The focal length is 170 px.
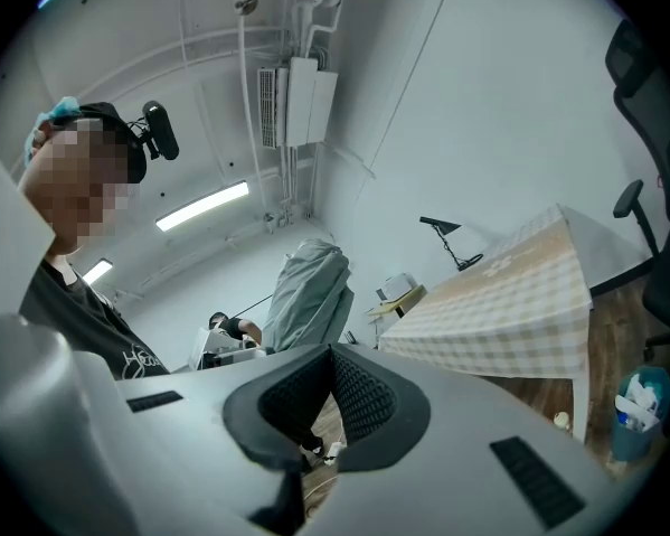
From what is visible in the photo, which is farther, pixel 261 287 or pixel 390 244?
pixel 261 287

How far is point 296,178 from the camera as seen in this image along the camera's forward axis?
8.292 feet

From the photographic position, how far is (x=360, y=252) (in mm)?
2848

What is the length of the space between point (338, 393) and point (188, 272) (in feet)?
12.182

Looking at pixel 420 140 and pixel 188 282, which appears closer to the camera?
pixel 420 140

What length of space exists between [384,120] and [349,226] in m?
1.679

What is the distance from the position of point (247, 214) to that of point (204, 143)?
1451mm

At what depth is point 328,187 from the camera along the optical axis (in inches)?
106.02

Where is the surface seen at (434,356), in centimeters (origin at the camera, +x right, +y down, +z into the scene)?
(43.2, 38.7, 63.5)

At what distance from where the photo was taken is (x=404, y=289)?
1988mm

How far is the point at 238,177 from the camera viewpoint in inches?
85.68

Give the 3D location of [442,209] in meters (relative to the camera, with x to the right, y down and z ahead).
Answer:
(0.959, -0.510, 1.317)

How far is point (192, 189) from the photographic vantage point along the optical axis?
1847mm

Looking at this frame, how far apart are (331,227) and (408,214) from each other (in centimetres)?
189.1

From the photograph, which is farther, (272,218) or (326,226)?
(326,226)

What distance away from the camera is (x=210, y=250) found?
2.634 m

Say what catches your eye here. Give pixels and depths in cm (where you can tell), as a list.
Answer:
- table (500,301)
- umbrella (310,295): 16.6 cm

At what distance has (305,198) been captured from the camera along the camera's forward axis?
125.19 inches
